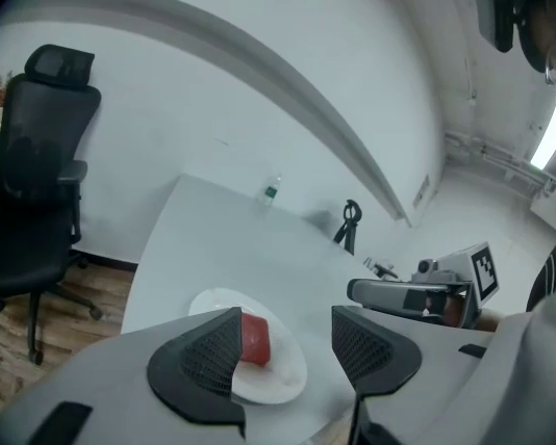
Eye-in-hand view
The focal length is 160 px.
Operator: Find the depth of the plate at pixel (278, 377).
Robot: It's 13.3cm away.
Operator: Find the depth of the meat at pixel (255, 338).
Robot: It's 15.8cm away.
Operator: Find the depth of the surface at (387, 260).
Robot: It's 258.1cm away.
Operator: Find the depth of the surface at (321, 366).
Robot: It's 17.3cm away.
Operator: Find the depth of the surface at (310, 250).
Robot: It's 63.4cm away.
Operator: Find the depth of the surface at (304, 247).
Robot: It's 62.0cm away.
